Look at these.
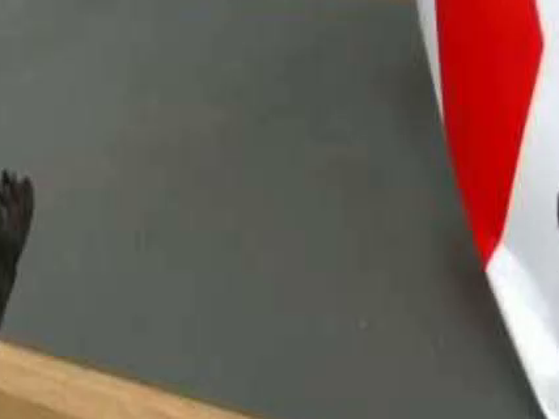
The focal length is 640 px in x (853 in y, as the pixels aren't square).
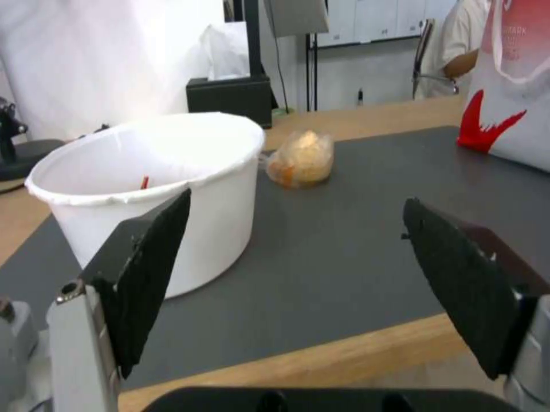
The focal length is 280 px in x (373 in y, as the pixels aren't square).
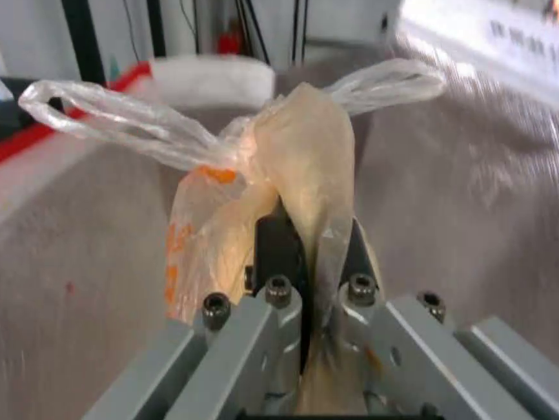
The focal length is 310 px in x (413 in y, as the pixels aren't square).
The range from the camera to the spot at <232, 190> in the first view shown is 31.5 centimeters.
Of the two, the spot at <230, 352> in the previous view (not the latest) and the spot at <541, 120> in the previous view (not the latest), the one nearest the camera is the spot at <230, 352> in the previous view (not the latest).
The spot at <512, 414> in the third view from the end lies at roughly 21.5 centimeters from the camera.
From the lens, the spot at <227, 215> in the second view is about 25.3 centimeters away.
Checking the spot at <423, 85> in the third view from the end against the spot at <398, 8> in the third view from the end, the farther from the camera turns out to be the spot at <398, 8> in the third view from the end.
